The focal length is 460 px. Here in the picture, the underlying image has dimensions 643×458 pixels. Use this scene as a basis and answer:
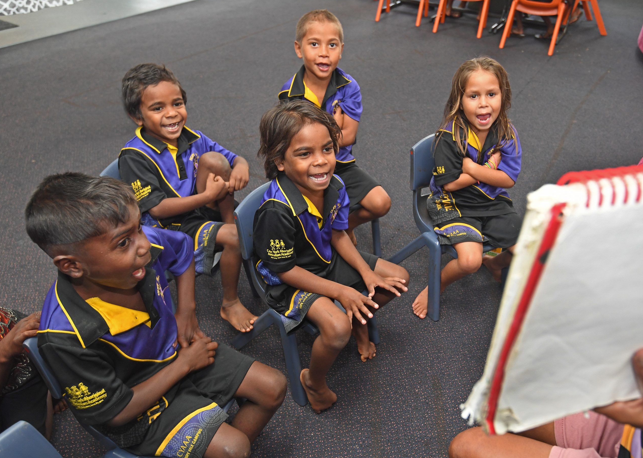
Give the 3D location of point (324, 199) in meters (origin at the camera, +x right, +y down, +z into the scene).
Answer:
(0.01, -0.10, 1.49)

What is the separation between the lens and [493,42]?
14.3 feet

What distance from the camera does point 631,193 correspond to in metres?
0.40

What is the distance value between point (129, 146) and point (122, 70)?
2.77 meters

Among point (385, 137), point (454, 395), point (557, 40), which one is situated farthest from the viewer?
point (557, 40)

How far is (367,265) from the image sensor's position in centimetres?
152

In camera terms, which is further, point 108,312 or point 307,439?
point 307,439

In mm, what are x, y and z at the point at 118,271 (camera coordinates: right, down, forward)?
(-459, 97, 1037)

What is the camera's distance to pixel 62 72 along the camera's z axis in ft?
13.0

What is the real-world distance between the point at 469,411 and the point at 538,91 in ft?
11.6

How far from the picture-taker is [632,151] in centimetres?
277

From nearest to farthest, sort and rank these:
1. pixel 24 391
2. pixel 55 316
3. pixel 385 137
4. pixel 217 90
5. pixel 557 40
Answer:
pixel 55 316 < pixel 24 391 < pixel 385 137 < pixel 217 90 < pixel 557 40

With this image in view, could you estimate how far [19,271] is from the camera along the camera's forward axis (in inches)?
77.3

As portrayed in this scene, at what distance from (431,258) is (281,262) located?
64cm

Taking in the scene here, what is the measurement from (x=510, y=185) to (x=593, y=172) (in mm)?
1372

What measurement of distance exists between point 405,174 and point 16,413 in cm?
204

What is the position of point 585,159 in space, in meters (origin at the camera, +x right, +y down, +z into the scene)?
(1.55, -0.41, 2.70)

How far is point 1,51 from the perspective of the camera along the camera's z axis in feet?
14.4

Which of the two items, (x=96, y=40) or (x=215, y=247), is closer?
(x=215, y=247)

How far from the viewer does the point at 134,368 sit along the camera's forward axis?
1130 millimetres

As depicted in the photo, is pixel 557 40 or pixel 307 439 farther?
pixel 557 40

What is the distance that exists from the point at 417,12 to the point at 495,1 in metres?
0.84

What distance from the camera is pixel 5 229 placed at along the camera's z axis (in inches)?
87.5
